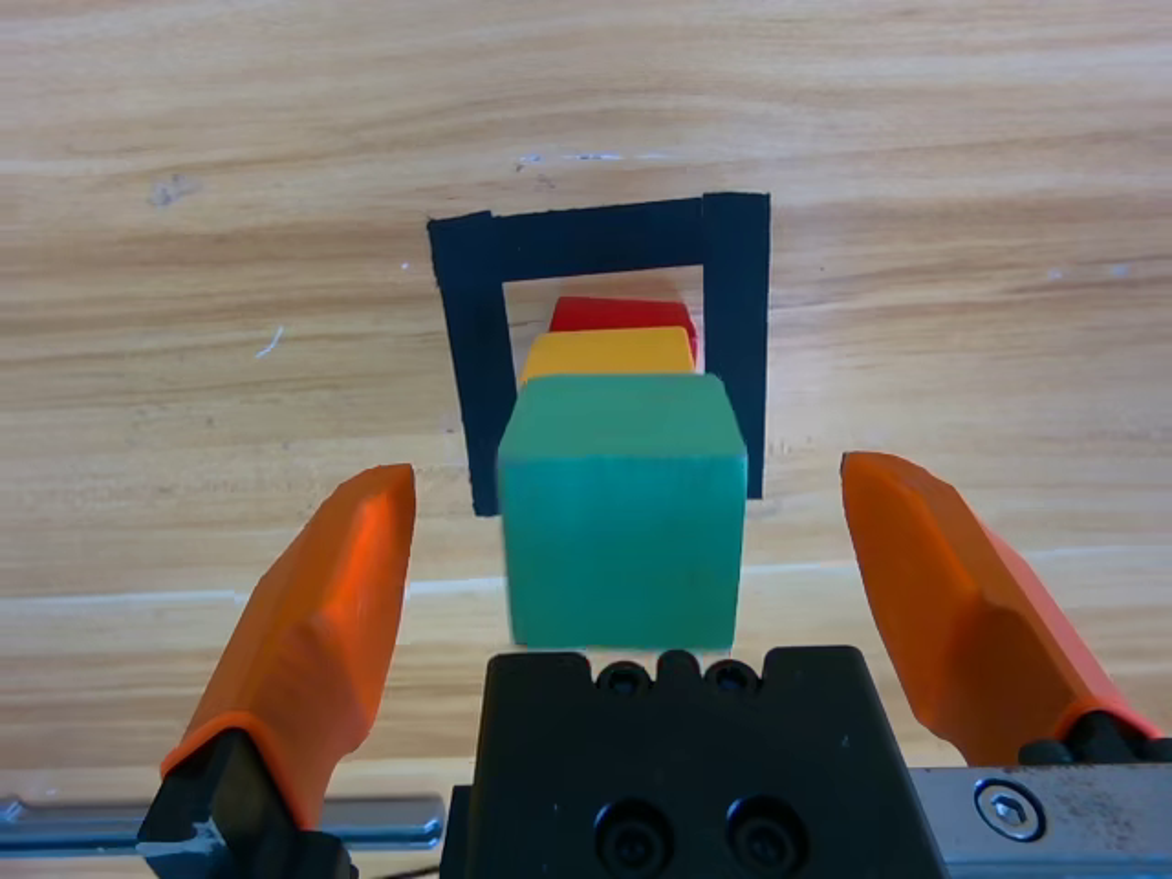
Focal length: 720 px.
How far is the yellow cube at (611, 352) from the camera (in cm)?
17.0
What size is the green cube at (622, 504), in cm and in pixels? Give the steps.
Real size ~ 5.0 cm
Edge pixels: (622, 376), (622, 647)
Size in the image = 647 - 376 = 271 px
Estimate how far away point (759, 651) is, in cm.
28.0
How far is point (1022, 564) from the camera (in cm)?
10.2
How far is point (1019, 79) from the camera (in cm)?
19.6
